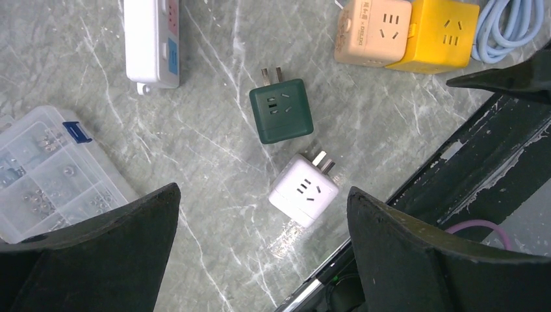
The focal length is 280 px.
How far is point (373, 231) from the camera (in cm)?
10.8
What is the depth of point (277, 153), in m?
0.346
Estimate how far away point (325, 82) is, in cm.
33.3
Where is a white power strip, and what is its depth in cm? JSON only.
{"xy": [152, 25], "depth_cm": 25.1}
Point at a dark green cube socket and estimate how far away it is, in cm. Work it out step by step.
Position in the image: (280, 105)
Endpoints: (275, 84), (288, 138)
Size in pixels = sqrt((288 - 275)^2 + (138 - 84)^2) = 56 px
Physical size: about 5.6 cm
Depth = focal length * physical size / size in pixels = 280 * 5.6 / 56 = 28.0 cm
